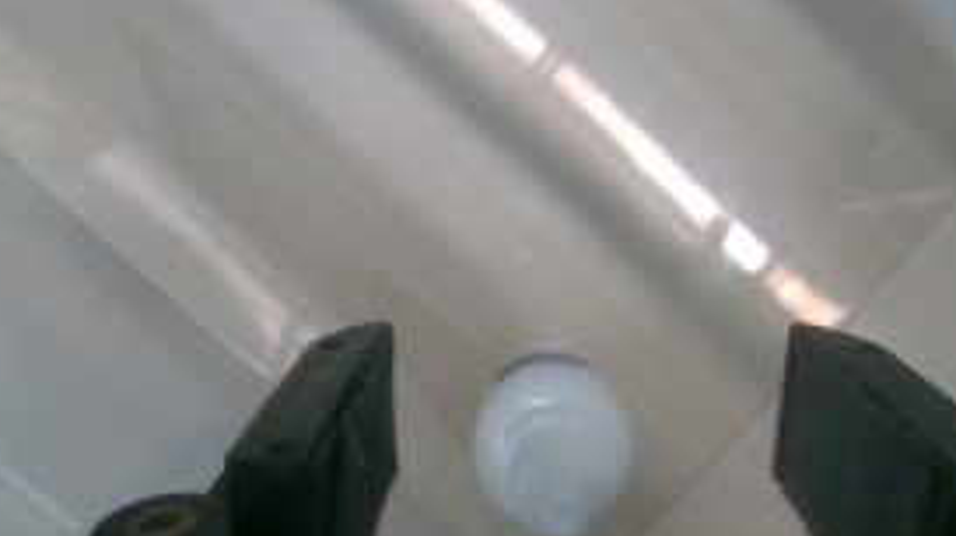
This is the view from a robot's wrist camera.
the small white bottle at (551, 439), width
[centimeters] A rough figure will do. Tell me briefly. 3 centimetres
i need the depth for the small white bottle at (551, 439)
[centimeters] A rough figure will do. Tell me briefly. I'd estimate 14 centimetres.
